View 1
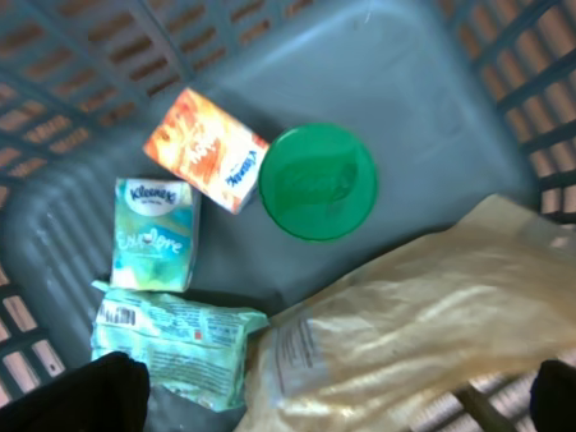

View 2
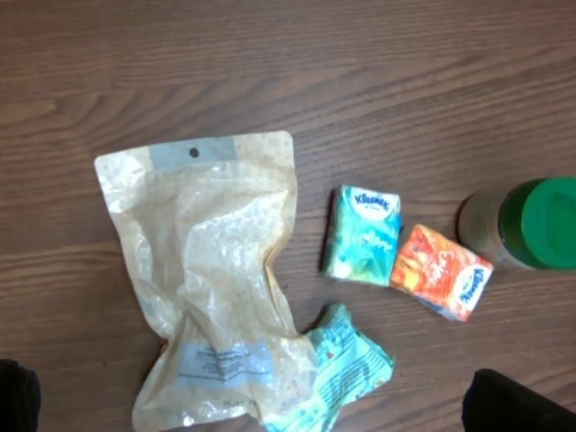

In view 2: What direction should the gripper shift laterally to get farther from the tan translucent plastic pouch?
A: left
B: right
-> B: right
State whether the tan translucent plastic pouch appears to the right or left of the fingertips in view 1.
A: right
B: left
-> A: right
